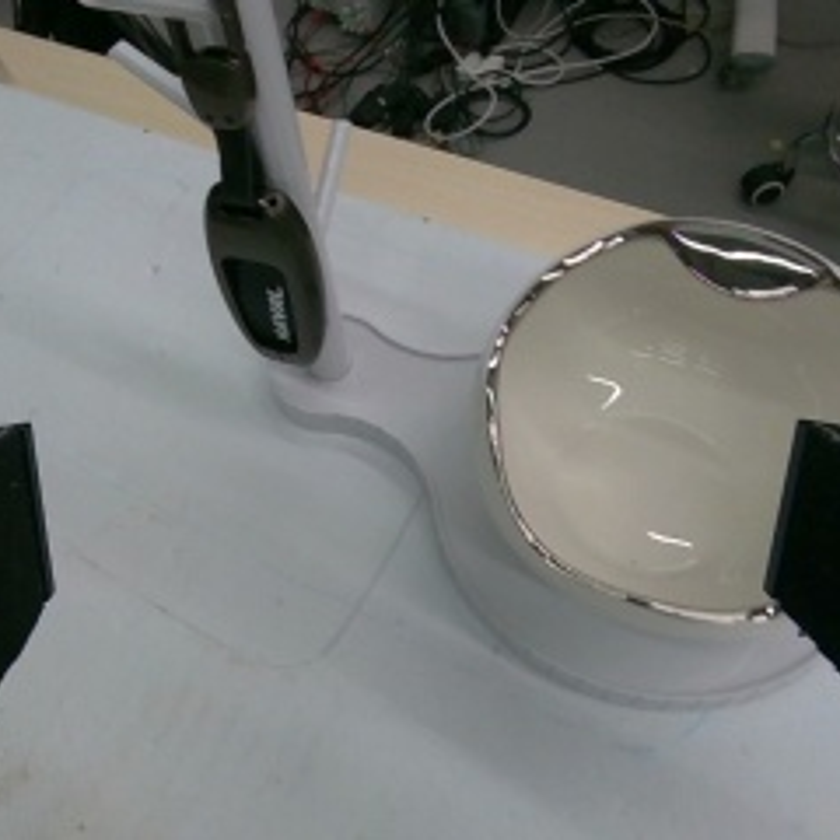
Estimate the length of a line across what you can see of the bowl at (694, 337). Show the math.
Real size ≈ 15.9 cm
Opposite edges: (555, 669), (792, 244)
Apparent size = √((792 − 555)² + (669 − 244)²) = 487 px
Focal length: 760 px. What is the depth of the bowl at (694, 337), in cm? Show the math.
Depth = focal length × real size / apparent size = 760 × 15.9 / 487 = 24.8 cm
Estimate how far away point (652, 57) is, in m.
1.428
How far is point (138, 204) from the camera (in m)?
0.446
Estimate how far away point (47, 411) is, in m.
0.376
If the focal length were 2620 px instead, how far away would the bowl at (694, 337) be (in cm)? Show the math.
Depth = focal length × real size / apparent size = 2620 × 15.9 / 487 = 85.5 cm
